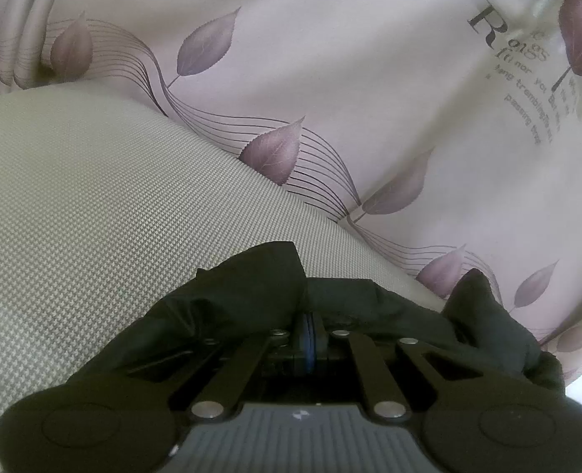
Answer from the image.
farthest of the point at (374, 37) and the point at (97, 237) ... the point at (374, 37)
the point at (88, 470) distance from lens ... 34mm
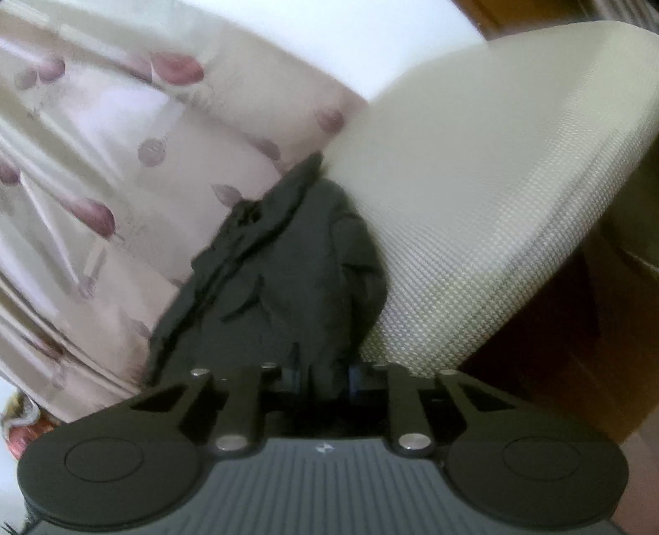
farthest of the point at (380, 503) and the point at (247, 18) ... the point at (247, 18)
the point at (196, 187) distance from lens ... 683mm
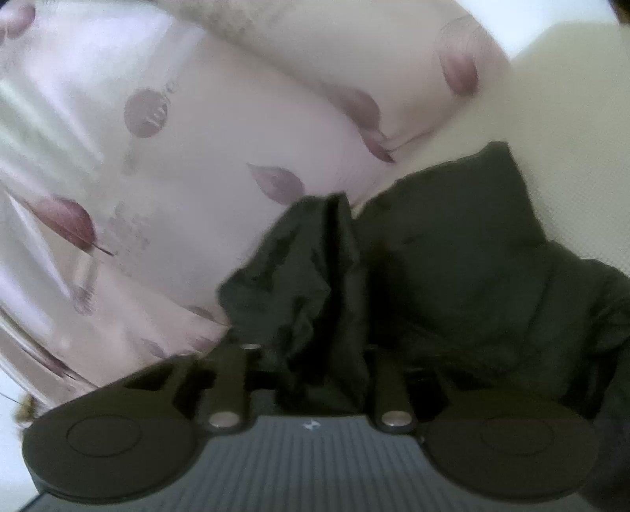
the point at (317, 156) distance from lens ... 367mm
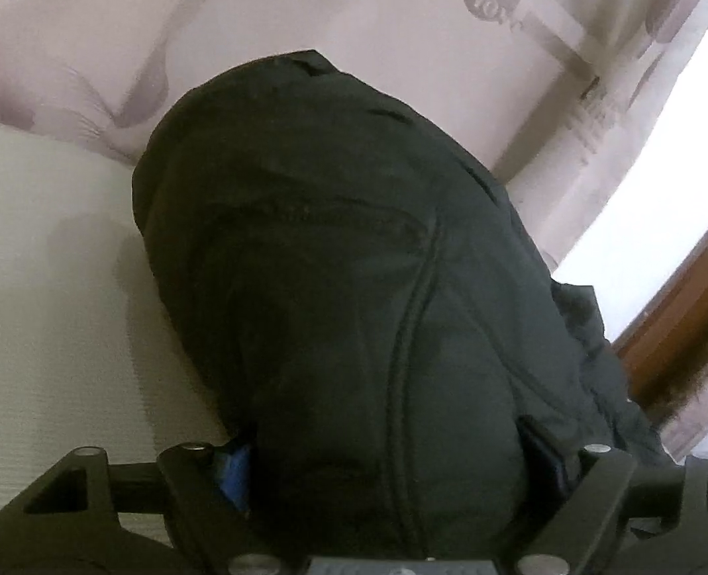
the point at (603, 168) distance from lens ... 599mm
